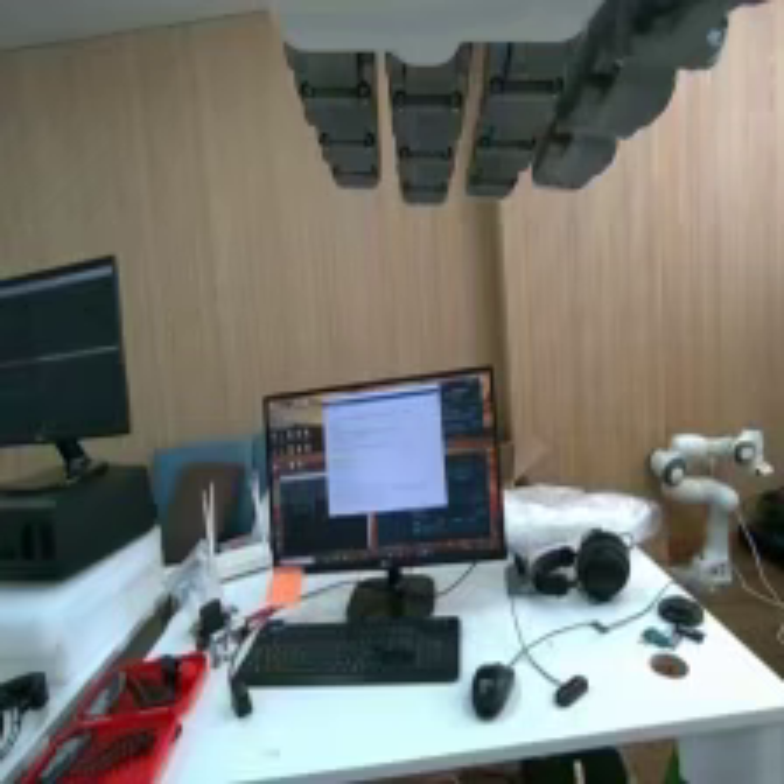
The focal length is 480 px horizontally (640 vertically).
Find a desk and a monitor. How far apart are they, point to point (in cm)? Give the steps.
Desk: at (540, 736), depth ≈ 73.4 cm
Monitor: at (386, 470), depth ≈ 109.9 cm
Offset across the image ≈ 36.0 cm
Depth offset = 109.9 − 73.4 = 36.5 cm
Total distance = √(offset across the image² + depth offset²) = √(36.0² + 36.5²) = 51.3 cm
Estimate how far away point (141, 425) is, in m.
2.710
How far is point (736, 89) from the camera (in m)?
2.538
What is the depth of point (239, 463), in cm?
258.2
